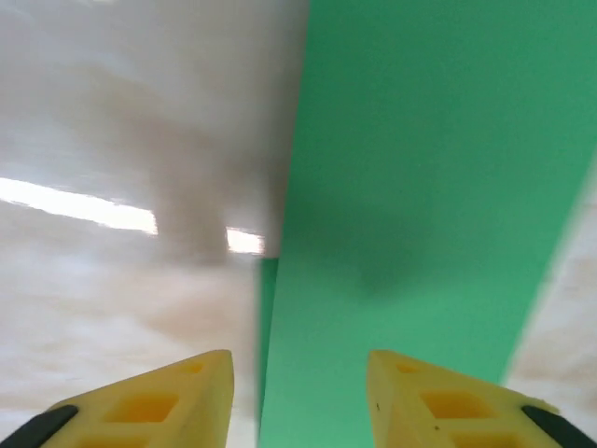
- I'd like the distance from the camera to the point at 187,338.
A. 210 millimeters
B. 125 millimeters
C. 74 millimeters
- B. 125 millimeters
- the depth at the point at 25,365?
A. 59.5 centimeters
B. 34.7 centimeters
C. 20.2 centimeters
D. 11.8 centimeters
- D. 11.8 centimeters
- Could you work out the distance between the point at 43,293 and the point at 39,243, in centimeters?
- 1.7 centimeters.
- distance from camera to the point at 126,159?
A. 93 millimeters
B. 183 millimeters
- A. 93 millimeters
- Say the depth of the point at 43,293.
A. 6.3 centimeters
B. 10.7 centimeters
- B. 10.7 centimeters
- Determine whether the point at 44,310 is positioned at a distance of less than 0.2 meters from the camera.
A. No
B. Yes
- B. Yes
